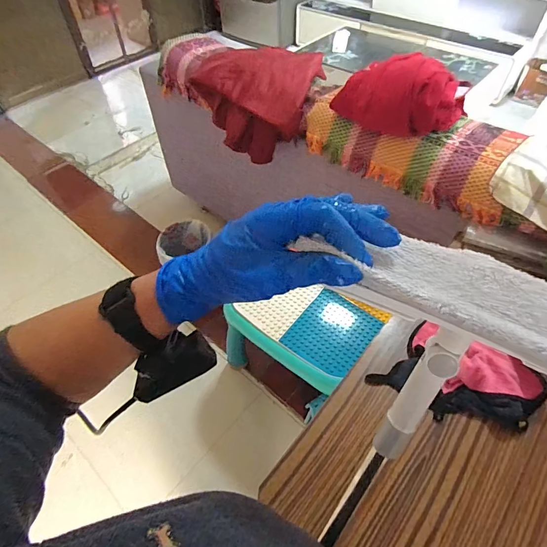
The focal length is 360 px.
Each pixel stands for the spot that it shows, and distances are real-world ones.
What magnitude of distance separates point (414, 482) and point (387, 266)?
0.508 m

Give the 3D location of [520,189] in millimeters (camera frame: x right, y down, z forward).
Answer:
(566, -192, 822)

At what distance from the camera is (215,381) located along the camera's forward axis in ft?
4.595

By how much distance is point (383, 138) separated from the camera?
0.961 metres

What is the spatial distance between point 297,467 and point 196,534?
0.420 m

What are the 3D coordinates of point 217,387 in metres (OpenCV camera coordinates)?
(-0.217, 0.442, 1.393)

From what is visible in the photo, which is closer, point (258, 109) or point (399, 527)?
point (399, 527)

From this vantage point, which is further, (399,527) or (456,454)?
(456,454)

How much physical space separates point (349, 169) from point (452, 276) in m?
0.860

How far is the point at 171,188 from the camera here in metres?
2.124

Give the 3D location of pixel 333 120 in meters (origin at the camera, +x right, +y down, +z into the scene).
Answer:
(0.175, -0.445, 1.046)

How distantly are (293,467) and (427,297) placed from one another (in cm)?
50.6

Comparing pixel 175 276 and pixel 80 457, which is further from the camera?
pixel 80 457

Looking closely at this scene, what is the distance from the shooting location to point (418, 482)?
1.936ft

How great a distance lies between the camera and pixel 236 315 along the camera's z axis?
108.4 cm

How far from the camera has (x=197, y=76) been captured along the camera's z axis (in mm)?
1226

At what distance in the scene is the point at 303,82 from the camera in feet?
3.627

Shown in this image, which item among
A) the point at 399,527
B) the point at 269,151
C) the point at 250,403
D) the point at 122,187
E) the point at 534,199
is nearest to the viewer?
the point at 399,527

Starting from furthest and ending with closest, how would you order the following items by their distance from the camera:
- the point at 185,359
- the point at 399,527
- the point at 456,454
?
the point at 456,454, the point at 399,527, the point at 185,359

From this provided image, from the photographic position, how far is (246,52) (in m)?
1.187

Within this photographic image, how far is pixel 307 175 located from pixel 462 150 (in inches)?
19.45

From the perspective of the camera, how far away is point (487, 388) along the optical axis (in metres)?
0.636

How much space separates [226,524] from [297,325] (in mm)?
789
